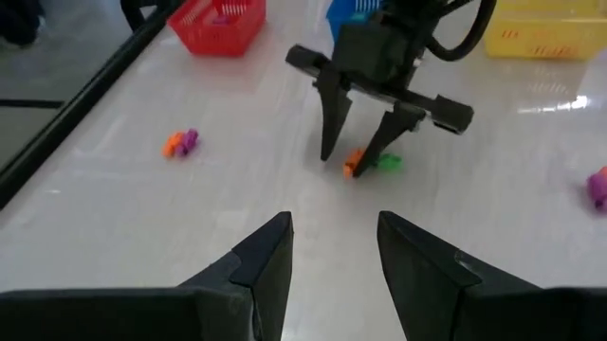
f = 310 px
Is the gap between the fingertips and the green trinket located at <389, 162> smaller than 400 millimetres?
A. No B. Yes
B
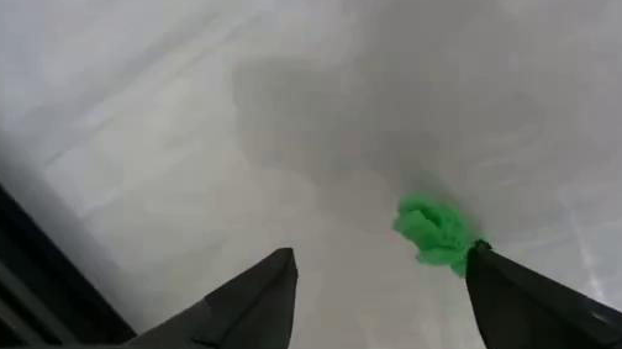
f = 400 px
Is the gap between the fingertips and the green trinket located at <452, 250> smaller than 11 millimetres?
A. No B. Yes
A
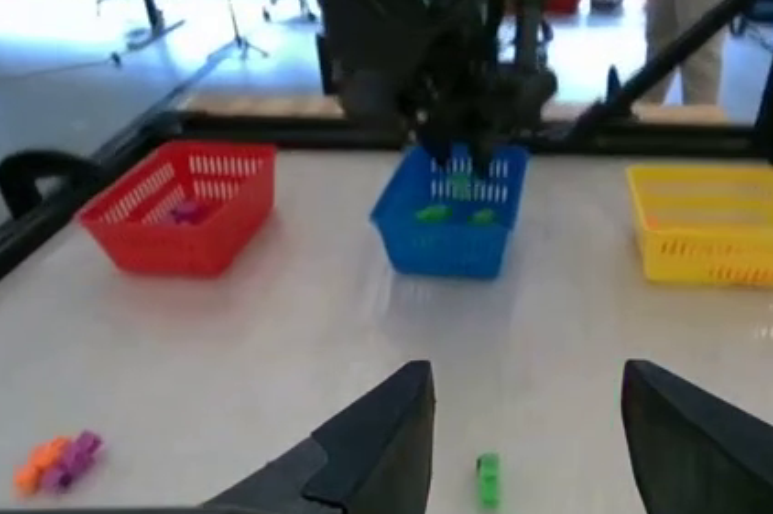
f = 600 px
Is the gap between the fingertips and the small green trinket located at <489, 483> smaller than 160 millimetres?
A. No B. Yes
A
